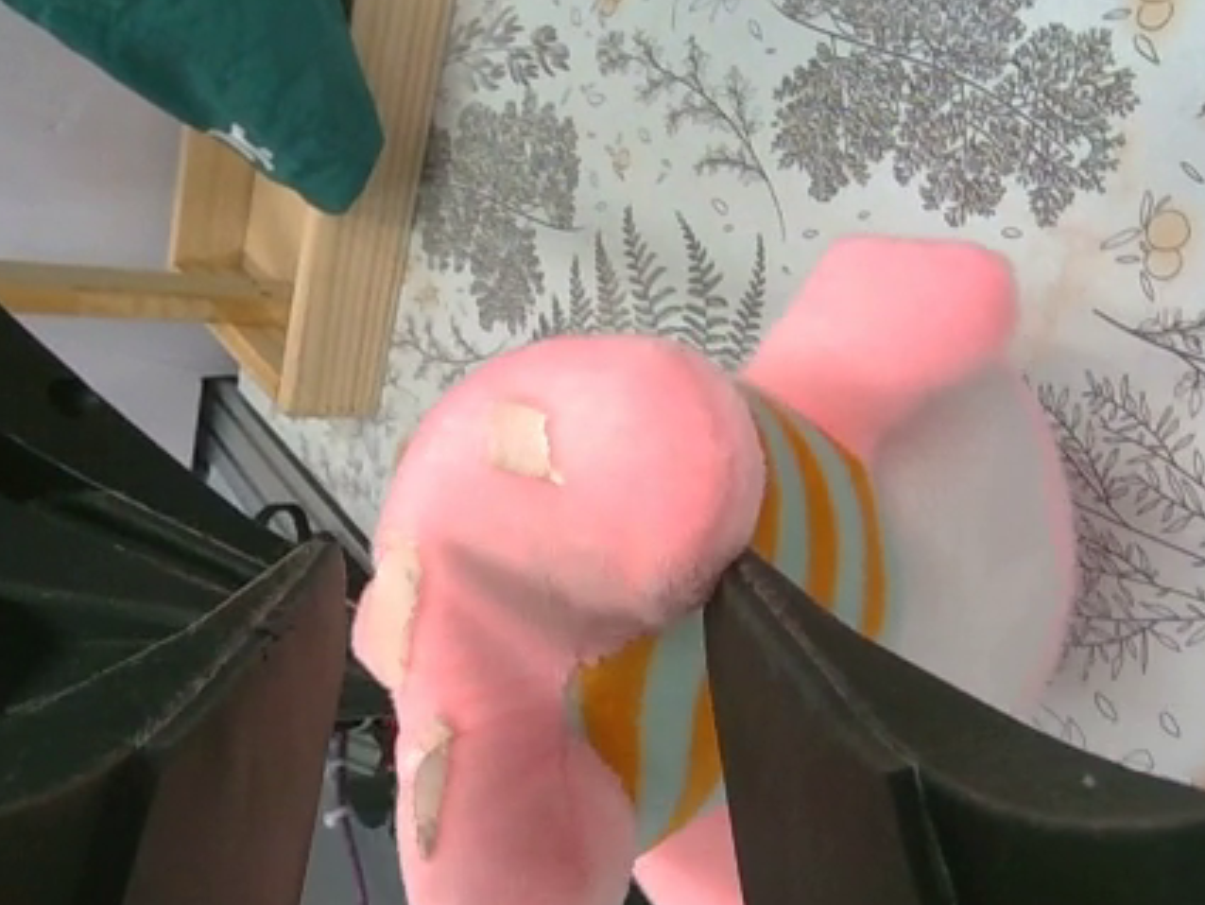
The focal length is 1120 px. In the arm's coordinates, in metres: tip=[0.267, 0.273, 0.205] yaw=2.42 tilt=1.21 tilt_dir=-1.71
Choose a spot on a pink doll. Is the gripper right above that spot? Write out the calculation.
Pink doll: pixel (574, 495)
Where the gripper would land: (523, 564)
Gap right in the picture ≈ 0.009 m
Gap up in the picture ≈ 0.009 m
Picture right, in the arm's axes = (cos(yaw), sin(yaw)) = (cos(2.42), sin(2.42)) = (-0.751, 0.661)
Picture up, in the arm's axes = (-sin(yaw), cos(yaw)) = (-0.661, -0.751)
Move = gap right × picture right + gap up × picture up = 0.009 × (-0.751, 0.661) + 0.009 × (-0.661, -0.751) = (-0.013, -0.001) m
Goal = tip + move = (0.267, 0.273) + (-0.013, -0.001) = (0.254, 0.272) m
Length of the move = √((-0.013)² + (-0.001)²) = 0.013 m
Lined up (within 0.02 m)? 0.013 < 0.02, so yes
